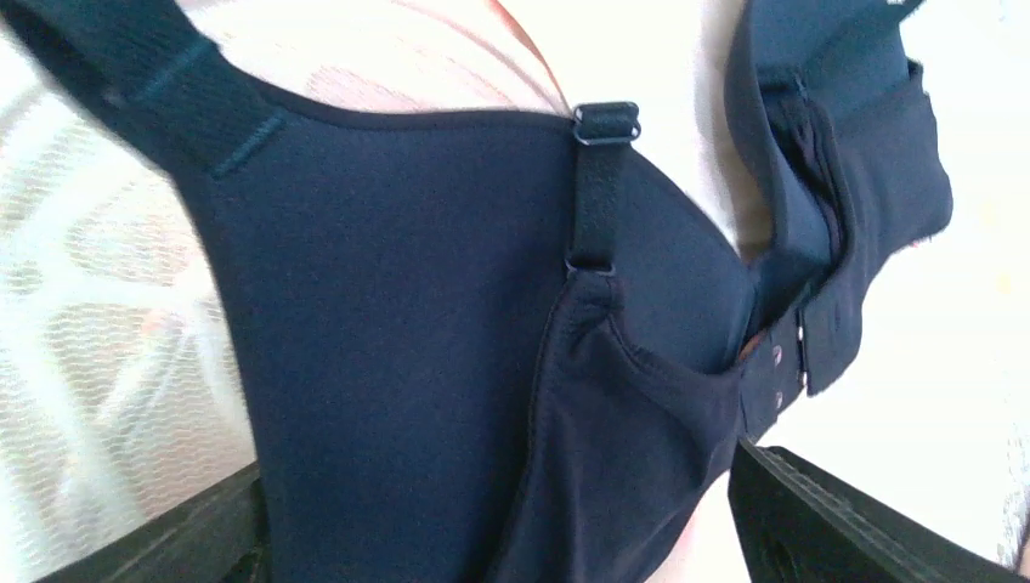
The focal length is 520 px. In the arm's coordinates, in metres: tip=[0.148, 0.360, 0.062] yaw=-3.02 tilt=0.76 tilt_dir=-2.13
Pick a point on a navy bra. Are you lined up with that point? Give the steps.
Navy bra: at (402, 341)
Going straight down, the gripper lands at: (451, 451)
Gap right in the image ≈ -0.013 m
Gap up in the image ≈ 0.027 m
Image right, in the arm's axes = (cos(yaw), sin(yaw)) = (cos(-3.02), sin(-3.02)) = (-0.993, -0.121)
Image up, in the arm's axes = (-sin(yaw), cos(yaw)) = (0.121, -0.993)
Move = gap right × image right + gap up × image up = -0.013 × (-0.993, -0.121) + 0.027 × (0.121, -0.993) = (0.016, -0.025) m
Target = tip + move = (0.148, 0.360) + (0.016, -0.025) = (0.164, 0.335) m
Length of the move = √(0.016² + (-0.025)²) = 0.030 m
Lined up (within 0.02 m)? 0.030 ≥ 0.02, so no
